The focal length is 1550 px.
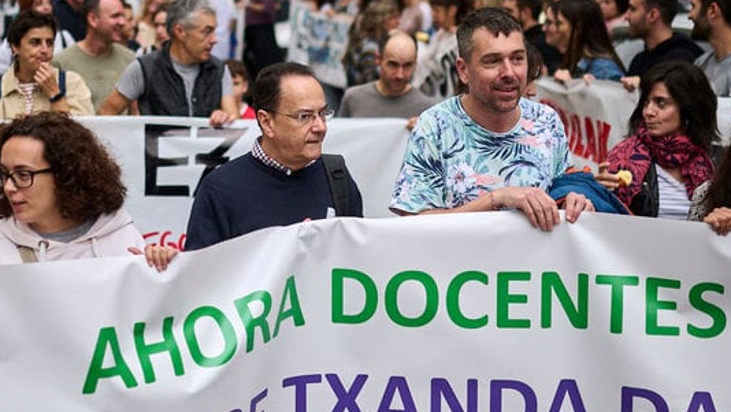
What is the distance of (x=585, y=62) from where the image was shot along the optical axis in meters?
8.59

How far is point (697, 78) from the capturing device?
6034 mm

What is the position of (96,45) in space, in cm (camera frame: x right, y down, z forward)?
(-153, -91, 878)

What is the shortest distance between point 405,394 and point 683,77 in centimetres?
204

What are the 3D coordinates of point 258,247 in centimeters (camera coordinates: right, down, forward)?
(-32, 12, 456)

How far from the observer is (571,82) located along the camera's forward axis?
829 cm

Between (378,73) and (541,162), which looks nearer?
(541,162)

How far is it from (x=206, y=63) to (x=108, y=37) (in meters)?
0.71

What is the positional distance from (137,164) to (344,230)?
3.11 meters

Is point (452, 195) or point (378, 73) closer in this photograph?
point (452, 195)

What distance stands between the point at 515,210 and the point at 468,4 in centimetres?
605

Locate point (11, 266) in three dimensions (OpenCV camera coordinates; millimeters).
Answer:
(-981, 167, 4255)

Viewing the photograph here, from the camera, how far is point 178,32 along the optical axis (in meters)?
8.17

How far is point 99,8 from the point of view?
28.1ft

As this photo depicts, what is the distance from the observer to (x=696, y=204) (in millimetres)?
5422

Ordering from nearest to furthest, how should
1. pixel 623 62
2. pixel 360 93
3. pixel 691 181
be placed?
1. pixel 691 181
2. pixel 360 93
3. pixel 623 62

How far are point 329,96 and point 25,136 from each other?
7760 millimetres

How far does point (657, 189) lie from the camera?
19.4 ft

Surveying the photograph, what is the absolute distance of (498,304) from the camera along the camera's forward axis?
4690 millimetres

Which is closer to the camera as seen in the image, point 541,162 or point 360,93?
point 541,162

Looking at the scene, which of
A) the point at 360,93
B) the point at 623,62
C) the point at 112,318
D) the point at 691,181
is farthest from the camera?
the point at 623,62

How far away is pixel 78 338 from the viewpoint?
4301 mm

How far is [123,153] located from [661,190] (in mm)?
2825
